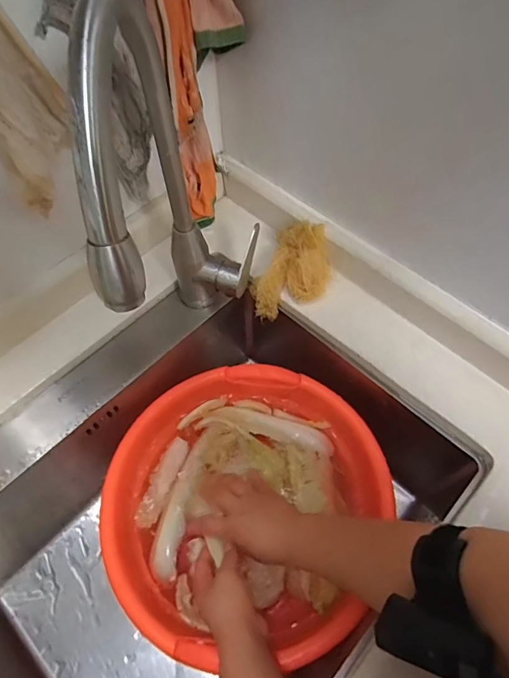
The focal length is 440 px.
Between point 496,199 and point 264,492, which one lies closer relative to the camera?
point 496,199

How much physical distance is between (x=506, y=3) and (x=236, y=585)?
55.3 cm

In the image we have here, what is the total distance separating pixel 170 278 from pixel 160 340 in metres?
0.293

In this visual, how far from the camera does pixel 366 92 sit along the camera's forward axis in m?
0.499

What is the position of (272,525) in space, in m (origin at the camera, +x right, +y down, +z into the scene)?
(0.019, 0.203, 0.483)

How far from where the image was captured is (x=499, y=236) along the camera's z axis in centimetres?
42.7

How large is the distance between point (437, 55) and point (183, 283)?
0.352 meters

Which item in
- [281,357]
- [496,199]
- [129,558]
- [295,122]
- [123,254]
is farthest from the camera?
[281,357]

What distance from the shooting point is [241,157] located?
2.063 feet

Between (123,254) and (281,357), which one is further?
(281,357)

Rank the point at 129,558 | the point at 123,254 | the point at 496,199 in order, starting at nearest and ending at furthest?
the point at 123,254, the point at 496,199, the point at 129,558

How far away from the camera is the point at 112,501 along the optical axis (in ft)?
1.671

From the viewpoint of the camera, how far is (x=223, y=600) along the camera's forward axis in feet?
1.389

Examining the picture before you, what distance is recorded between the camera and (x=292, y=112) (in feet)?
1.860

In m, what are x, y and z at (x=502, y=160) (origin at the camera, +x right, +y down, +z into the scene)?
(0.218, -0.157, 0.391)

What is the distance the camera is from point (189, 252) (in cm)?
51.4

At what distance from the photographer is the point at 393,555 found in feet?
1.194

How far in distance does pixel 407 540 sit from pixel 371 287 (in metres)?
0.296

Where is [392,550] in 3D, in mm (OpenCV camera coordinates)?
(114, 174, 367)

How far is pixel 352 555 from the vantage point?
386mm

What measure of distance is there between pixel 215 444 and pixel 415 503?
0.296 m

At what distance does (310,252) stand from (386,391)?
188 mm

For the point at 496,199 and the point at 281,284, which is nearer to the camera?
the point at 496,199
